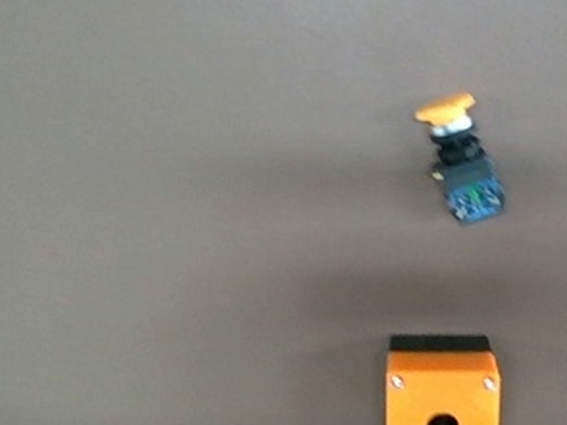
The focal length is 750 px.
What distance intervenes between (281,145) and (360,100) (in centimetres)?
6.1

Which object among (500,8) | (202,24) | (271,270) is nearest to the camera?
(500,8)

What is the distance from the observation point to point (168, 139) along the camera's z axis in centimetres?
52.3

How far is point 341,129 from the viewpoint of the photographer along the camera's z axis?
0.502 m

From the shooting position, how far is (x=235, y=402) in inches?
22.09

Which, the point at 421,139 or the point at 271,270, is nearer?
the point at 421,139

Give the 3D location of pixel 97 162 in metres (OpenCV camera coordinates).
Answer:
(-0.124, -0.034, 0.535)

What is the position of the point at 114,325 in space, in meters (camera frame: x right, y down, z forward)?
(-0.117, 0.081, 0.561)

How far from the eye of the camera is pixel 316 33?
490mm

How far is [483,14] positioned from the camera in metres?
0.468

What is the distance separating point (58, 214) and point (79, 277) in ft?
0.155

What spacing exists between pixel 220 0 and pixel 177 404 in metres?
0.290

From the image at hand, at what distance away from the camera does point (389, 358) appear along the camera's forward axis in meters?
0.501

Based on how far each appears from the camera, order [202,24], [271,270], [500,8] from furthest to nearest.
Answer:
[271,270]
[202,24]
[500,8]

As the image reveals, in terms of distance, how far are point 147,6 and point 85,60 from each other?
0.182 ft

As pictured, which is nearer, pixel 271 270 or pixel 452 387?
pixel 452 387

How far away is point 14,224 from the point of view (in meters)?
0.555

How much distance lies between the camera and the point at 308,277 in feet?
1.738

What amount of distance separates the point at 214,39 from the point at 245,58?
2.3 centimetres

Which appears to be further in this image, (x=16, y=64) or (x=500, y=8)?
(x=16, y=64)

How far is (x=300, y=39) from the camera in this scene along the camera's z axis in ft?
1.615

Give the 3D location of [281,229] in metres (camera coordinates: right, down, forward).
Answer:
(0.000, 0.012, 0.525)
